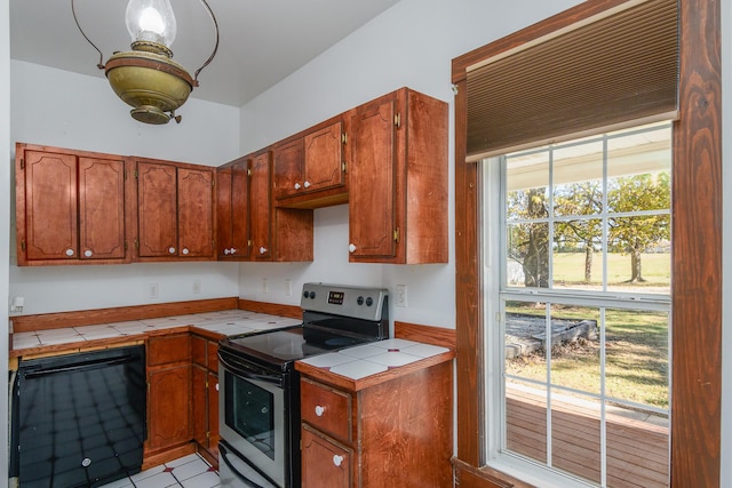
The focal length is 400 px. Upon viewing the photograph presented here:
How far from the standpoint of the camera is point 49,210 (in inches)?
101

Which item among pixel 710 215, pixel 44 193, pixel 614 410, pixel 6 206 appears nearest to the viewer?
pixel 710 215

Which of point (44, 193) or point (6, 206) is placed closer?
point (6, 206)

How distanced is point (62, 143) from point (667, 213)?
3.63 metres

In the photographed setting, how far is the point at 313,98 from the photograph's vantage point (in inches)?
113

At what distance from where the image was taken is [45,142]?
9.32 ft

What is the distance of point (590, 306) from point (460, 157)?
0.85 m

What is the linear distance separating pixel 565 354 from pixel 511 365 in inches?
10.0

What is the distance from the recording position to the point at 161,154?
3.34 meters

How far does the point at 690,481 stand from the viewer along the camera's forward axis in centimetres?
125

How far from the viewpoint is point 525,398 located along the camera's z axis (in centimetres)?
176

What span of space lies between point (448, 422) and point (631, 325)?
0.91 metres

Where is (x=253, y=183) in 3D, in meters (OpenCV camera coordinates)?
(-0.81, -0.44, 2.90)

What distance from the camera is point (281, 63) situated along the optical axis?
2.91 meters

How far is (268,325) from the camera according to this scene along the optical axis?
286 cm

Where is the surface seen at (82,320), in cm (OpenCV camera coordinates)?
(-207, 56, 294)

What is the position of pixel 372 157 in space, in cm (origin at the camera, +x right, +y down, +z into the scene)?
(3, -41, 192)

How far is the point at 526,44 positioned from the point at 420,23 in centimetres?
70

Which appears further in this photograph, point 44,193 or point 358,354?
point 44,193

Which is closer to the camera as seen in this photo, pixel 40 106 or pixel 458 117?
pixel 458 117

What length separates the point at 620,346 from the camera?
1.47 m

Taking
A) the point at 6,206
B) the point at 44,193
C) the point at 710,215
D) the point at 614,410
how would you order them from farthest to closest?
the point at 44,193, the point at 6,206, the point at 614,410, the point at 710,215

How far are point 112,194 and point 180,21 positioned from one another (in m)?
1.26
